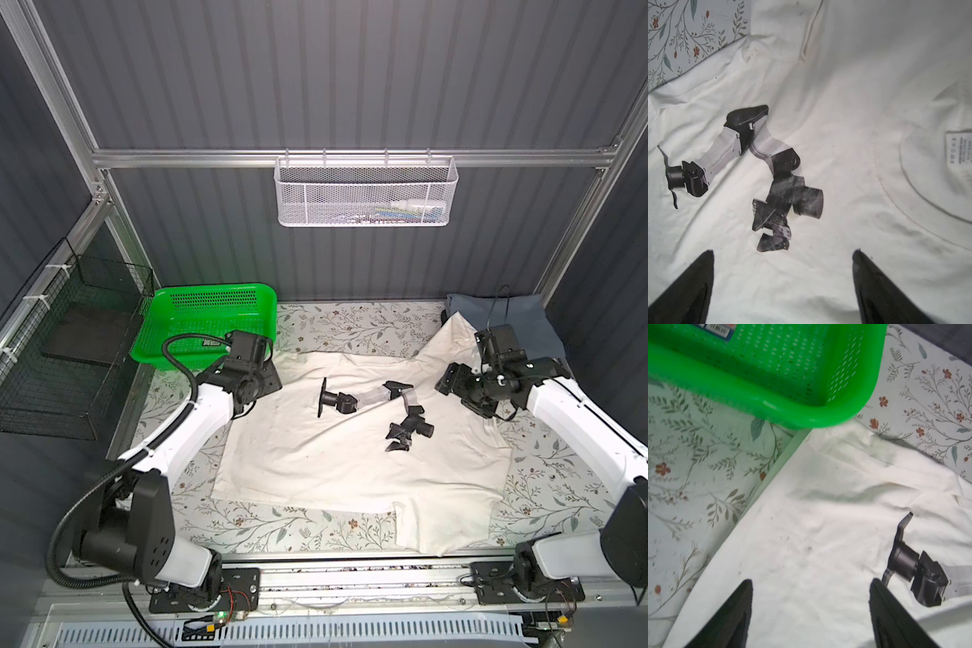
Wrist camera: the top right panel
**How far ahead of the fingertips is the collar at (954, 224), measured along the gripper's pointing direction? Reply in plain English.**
About 66 millimeters along the axis.

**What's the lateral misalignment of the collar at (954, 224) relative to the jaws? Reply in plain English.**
My estimate is 167 millimeters to the right.

